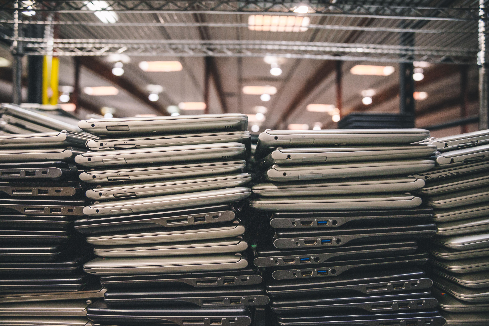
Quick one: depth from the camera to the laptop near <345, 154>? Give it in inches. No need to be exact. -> That's 18 inches.
